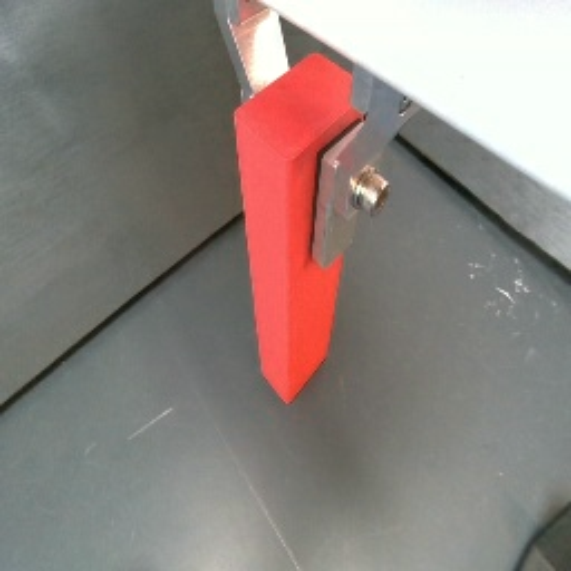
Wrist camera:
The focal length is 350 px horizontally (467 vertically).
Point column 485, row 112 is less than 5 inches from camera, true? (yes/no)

yes

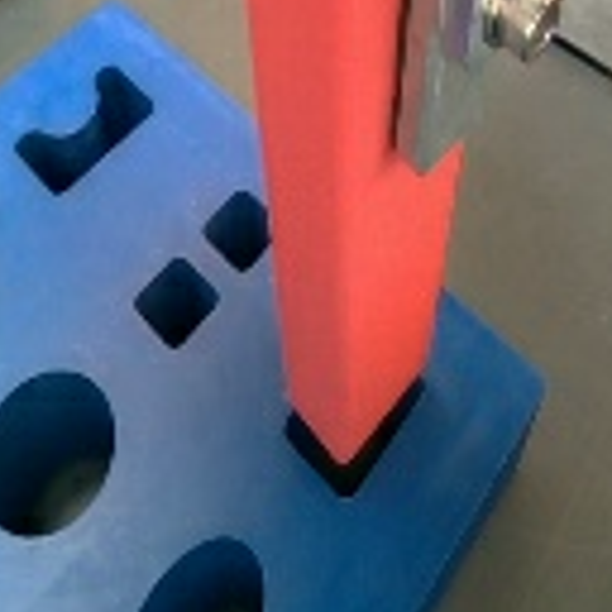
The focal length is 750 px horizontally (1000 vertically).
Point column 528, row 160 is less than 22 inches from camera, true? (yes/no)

yes

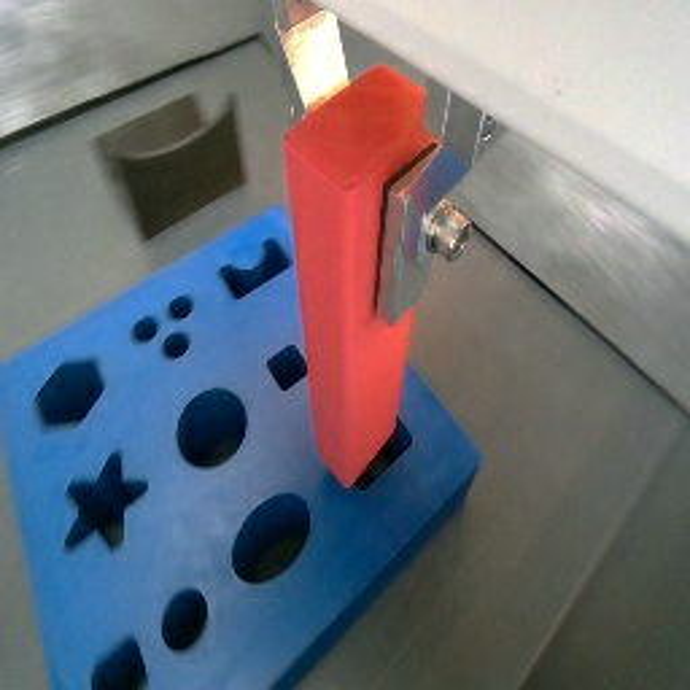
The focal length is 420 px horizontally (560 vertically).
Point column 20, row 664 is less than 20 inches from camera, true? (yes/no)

yes

